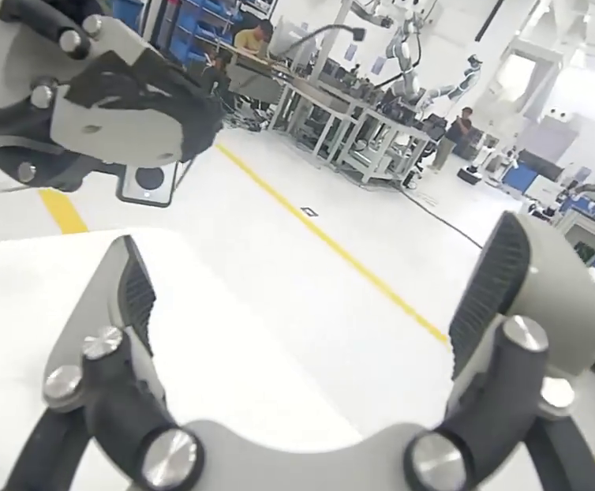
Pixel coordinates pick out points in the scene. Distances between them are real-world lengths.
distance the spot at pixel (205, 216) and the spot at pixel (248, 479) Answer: 6.9 ft
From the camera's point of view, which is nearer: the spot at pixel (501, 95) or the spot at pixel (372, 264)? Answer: the spot at pixel (372, 264)
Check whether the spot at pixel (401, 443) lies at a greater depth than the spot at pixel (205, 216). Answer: no
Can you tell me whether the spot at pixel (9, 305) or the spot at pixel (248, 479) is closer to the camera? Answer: the spot at pixel (248, 479)
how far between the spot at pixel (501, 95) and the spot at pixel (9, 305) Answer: 21.8 ft
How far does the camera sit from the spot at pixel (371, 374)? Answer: 5.3 ft
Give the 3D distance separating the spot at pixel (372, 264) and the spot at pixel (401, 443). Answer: 8.1 ft
